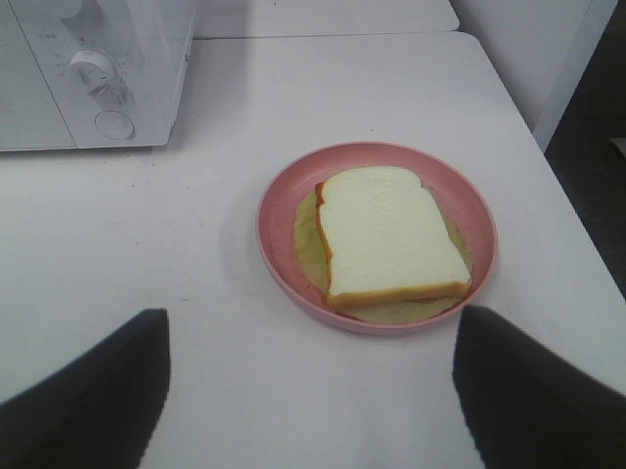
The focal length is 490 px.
**Question:** What's the horizontal offset of the round pink plate seen at (276, 207) from the tool tip in this view, in centimeters? Format: JSON Positive means right.
**Answer:** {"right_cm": -2.7}

**Question:** Which way is the sandwich seen at (390, 237) from the gripper, left or right? Format: JSON
**Answer:** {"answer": "right"}

**Question:** Would moving the gripper 15 cm in its pointing direction leave it still before the sandwich seen at (390, 237)? Format: JSON
**Answer:** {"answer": true}

**Question:** What advance is still needed to bring the fingertips level with the round pink plate seen at (276, 207), in centimeters? Format: JSON
**Answer:** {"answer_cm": 32.3}

